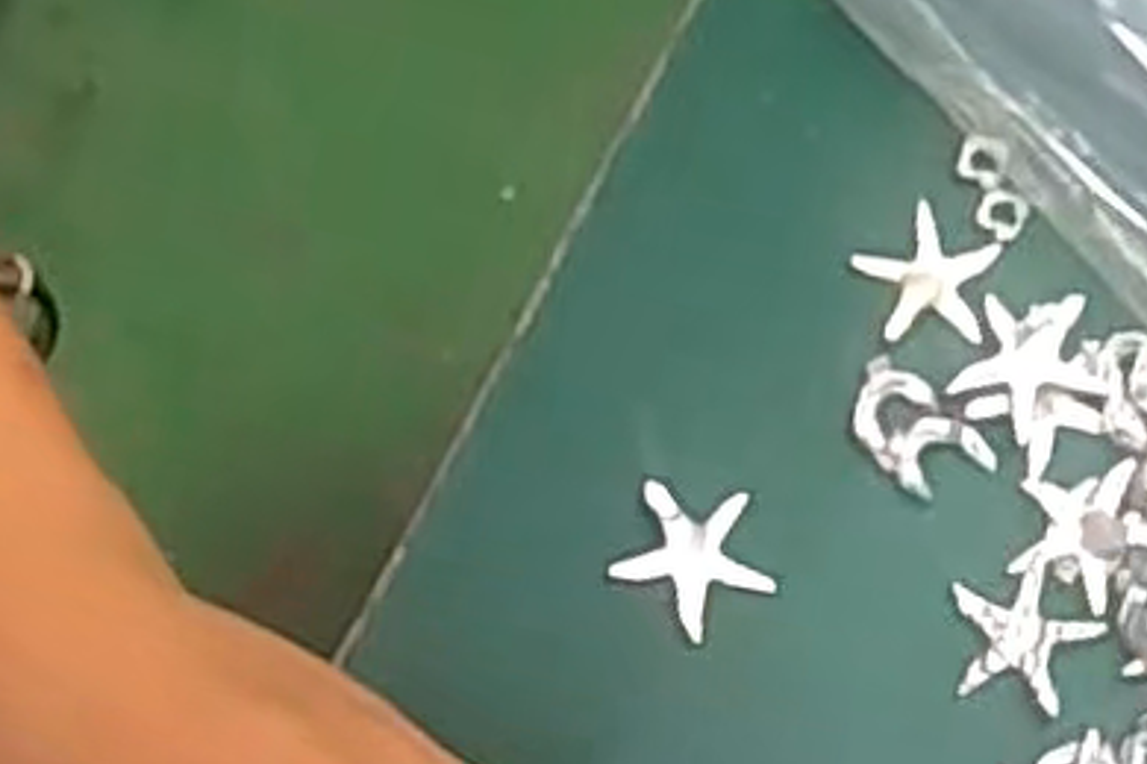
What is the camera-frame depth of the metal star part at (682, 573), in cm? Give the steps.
Edge pixels: (606, 575), (773, 576)
Physical size across the line of sight ≈ 3.1 cm
Size in the image = sqrt((773 - 606)^2 + (576 - 575)^2) = 167 px
Focal length ≈ 1900 px
Depth = focal length * physical size / size in the image = 1900 * 3.1 / 167 = 35.3 cm
